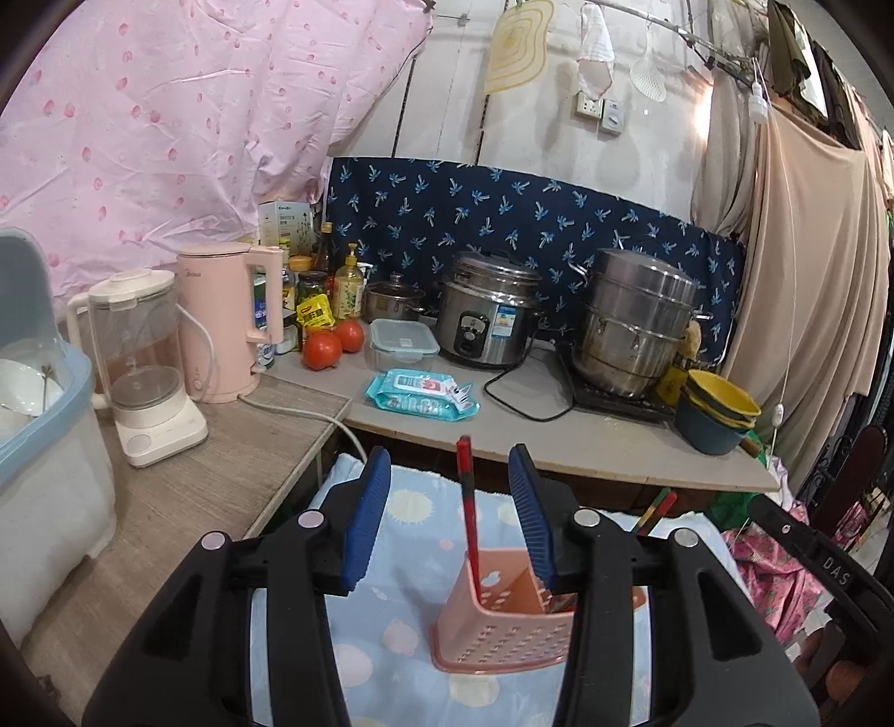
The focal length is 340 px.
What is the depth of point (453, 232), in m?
0.996
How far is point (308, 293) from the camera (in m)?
0.823
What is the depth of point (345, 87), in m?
0.725
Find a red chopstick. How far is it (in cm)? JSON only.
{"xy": [464, 448], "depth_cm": 21.4}
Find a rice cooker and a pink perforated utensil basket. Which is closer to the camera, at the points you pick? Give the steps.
Rice cooker: at (485, 326), depth: about 78.0 cm
Pink perforated utensil basket: at (501, 635), depth: about 19.3 cm
Depths: 19.3 < 78.0
Closer: pink perforated utensil basket
